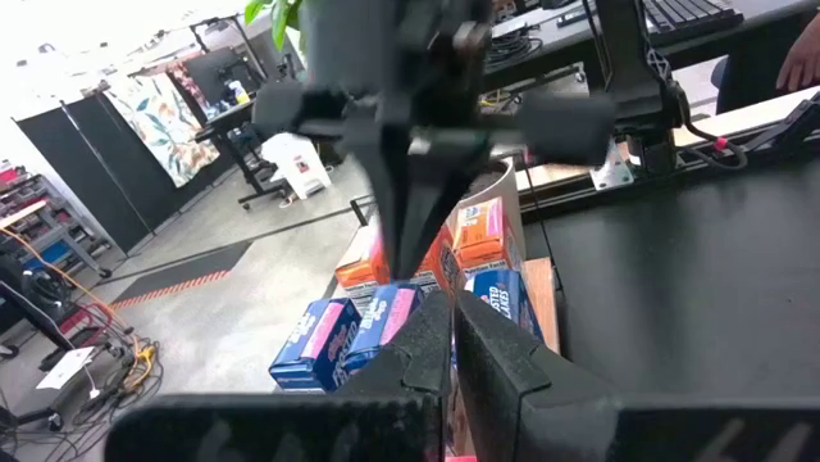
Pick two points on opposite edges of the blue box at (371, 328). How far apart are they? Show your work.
Physical span ≈ 7.0 cm
Edges: (346, 358), (409, 284)
Span in the image = √((409 − 346)² + (358 − 284)²) = 97 px
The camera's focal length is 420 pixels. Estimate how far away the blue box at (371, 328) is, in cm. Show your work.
Distance = focal length × physical span / span in the image = 420 × 7.0 / 97 = 30.3 cm
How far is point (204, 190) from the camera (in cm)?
566.1
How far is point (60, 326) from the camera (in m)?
2.853
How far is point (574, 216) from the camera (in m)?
0.590
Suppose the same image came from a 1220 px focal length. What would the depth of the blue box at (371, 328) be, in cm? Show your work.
Distance = focal length × physical span / span in the image = 1220 × 7.0 / 97 = 88.0 cm
